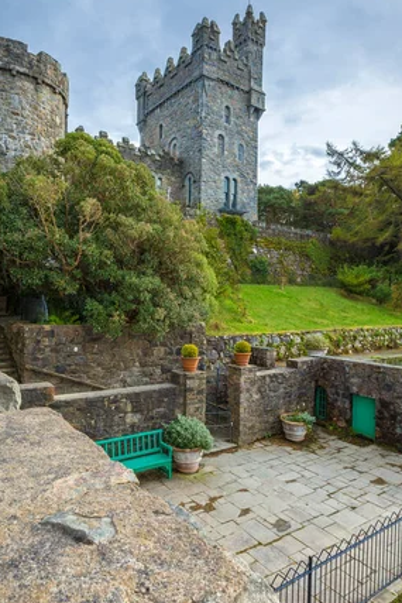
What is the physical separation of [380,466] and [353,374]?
2.81 metres

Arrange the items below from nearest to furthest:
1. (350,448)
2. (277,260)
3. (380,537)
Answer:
(380,537) → (350,448) → (277,260)

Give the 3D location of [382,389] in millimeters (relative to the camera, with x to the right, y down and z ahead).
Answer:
(4773, 2326, 10012)

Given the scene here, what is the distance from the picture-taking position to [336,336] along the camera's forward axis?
1519cm

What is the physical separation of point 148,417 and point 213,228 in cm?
1317

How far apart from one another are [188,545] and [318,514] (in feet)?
20.5

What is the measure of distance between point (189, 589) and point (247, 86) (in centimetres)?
3333

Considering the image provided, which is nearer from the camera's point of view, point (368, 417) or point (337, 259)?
point (368, 417)

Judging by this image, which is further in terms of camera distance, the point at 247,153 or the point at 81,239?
the point at 247,153

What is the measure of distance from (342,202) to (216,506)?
3087 centimetres

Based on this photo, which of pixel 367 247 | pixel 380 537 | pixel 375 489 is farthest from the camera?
pixel 367 247

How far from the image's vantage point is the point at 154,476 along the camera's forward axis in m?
7.82

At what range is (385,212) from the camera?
26.4 metres

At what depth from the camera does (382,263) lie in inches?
1114

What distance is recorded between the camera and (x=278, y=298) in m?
19.6

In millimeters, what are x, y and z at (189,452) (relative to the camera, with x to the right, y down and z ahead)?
(-239, 3223, 7889)

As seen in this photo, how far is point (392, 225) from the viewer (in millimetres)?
26260

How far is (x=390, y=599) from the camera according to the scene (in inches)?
176

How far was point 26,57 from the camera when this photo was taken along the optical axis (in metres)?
17.8

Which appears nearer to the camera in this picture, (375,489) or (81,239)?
(375,489)

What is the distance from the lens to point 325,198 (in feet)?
113

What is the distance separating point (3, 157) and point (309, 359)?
607 inches

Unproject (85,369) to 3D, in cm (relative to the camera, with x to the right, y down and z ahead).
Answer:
(-309, 184, 1014)
